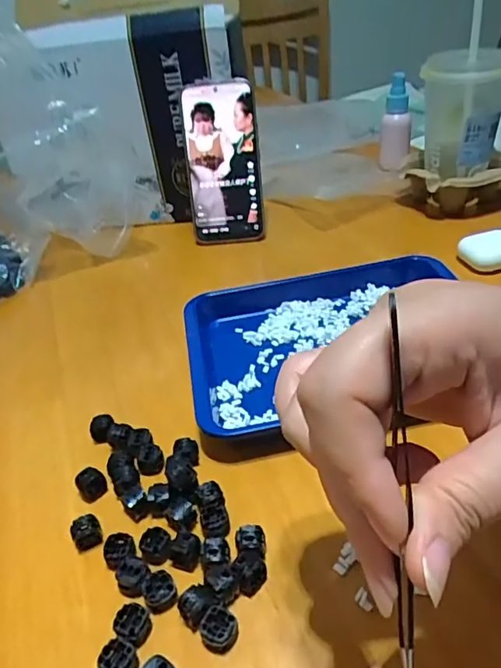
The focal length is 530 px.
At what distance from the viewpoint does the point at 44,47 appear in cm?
50.7

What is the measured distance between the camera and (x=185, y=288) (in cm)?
50.6

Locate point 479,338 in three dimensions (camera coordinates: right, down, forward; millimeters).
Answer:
(62, 1, 142)

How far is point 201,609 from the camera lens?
0.796ft

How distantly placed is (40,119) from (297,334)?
345 mm

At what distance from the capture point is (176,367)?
41.2 centimetres

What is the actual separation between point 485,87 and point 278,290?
0.960 feet

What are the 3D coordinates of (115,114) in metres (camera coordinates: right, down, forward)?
(-0.140, -0.228, 0.545)

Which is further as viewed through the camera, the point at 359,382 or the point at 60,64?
the point at 60,64

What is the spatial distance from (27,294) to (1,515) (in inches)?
10.15

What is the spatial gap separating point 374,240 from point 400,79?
0.804 ft

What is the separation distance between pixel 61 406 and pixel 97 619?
0.172 m

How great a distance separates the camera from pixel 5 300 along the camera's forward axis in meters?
0.513

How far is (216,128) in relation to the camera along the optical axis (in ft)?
1.724

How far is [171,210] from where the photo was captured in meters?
0.602

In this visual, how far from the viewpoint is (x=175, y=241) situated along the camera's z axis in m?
0.573

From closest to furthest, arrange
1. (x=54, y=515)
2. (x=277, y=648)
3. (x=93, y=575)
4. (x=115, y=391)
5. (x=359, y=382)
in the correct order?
(x=359, y=382) < (x=277, y=648) < (x=93, y=575) < (x=54, y=515) < (x=115, y=391)

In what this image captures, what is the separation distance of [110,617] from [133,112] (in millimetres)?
469

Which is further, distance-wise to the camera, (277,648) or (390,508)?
(277,648)

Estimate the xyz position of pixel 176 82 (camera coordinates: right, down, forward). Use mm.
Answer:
(-73, -247, 518)

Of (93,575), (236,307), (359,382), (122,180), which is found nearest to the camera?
(359,382)

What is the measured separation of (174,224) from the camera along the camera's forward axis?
600 mm

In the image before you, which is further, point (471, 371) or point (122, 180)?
point (122, 180)
